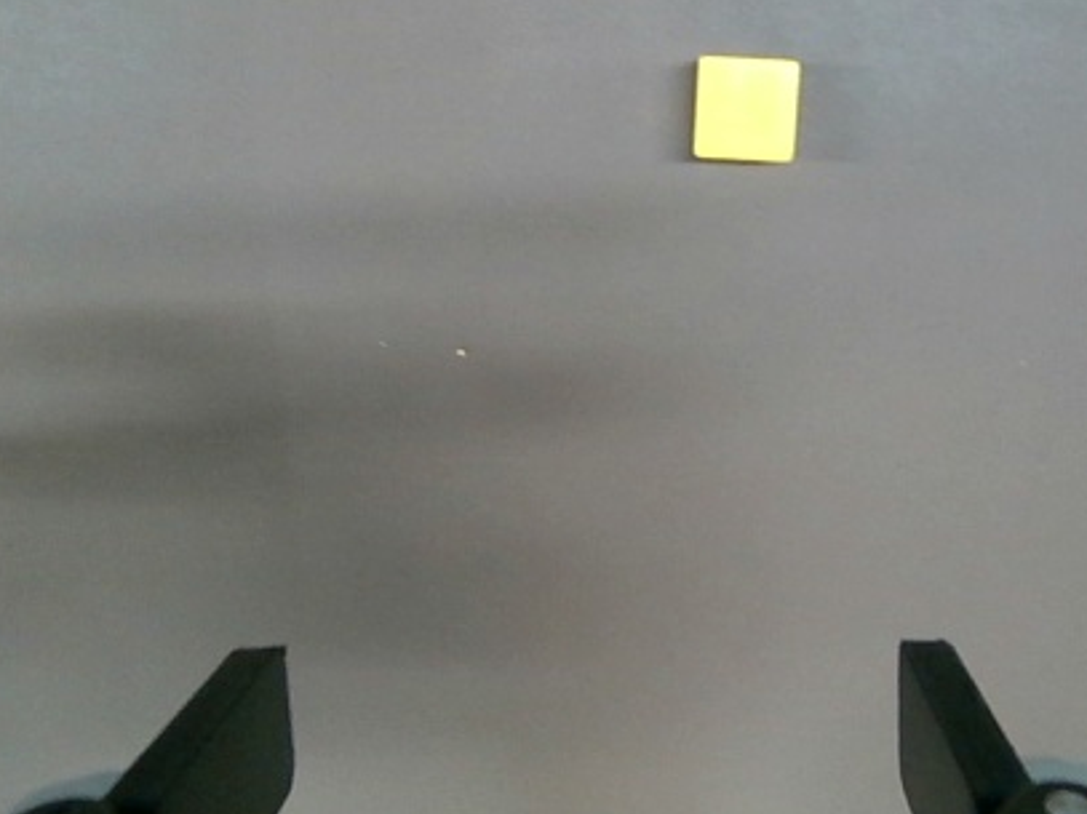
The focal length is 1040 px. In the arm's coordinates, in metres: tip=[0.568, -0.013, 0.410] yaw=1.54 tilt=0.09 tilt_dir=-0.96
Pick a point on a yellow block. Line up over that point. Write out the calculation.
Yellow block: at (749, 110)
Where the gripper would land: (690, 269)
Gap right in the image: about 0.030 m
Gap up in the image: about 0.086 m
Image right, in the arm's axes = (cos(yaw), sin(yaw)) = (cos(1.54), sin(1.54)) = (0.031, 1.000)
Image up, in the arm's axes = (-sin(yaw), cos(yaw)) = (-1.000, 0.031)
Move = gap right * image right + gap up * image up = 0.030 * (0.031, 1.000) + 0.086 * (-1.000, 0.031) = (-0.085, 0.033) m
Target = tip + move = (0.568, -0.013) + (-0.085, 0.033) = (0.483, 0.020) m
Distance to move = sqrt((-0.085)^2 + 0.033^2) = 0.091 m
Lined up already (within 0.02 m)? 0.091 >= 0.02, so no
